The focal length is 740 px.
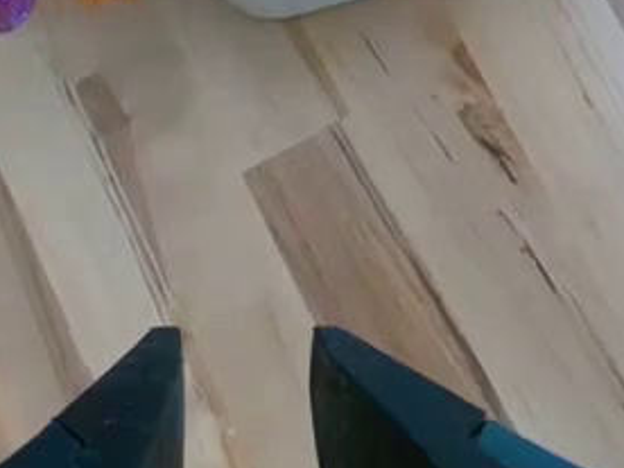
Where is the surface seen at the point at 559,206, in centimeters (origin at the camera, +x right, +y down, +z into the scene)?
(7.9, -0.9, 25.6)

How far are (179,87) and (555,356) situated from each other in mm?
160

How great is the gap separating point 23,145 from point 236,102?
8.9 cm

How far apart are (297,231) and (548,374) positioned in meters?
0.10

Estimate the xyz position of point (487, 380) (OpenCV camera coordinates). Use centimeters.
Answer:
(5.7, 4.9, 25.7)

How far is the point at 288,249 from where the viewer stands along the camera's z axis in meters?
0.27

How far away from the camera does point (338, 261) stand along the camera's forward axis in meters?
0.26

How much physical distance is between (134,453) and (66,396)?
230 millimetres

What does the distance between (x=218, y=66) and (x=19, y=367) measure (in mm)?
142

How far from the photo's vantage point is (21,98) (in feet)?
0.92

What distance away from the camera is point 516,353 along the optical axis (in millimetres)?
256

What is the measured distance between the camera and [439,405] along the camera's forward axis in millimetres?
82

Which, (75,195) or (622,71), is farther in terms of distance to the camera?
(75,195)

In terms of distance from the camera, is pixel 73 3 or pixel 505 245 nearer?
pixel 505 245

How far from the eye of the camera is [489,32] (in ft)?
0.85

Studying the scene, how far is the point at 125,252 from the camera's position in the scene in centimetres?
27.4

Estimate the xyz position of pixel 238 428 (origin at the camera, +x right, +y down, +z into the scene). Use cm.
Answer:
(-2.8, 7.1, 26.7)

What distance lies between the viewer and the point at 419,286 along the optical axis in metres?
0.26

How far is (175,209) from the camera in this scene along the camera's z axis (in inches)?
10.71

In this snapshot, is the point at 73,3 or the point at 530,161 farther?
the point at 73,3

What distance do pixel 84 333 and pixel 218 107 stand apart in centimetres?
10.1
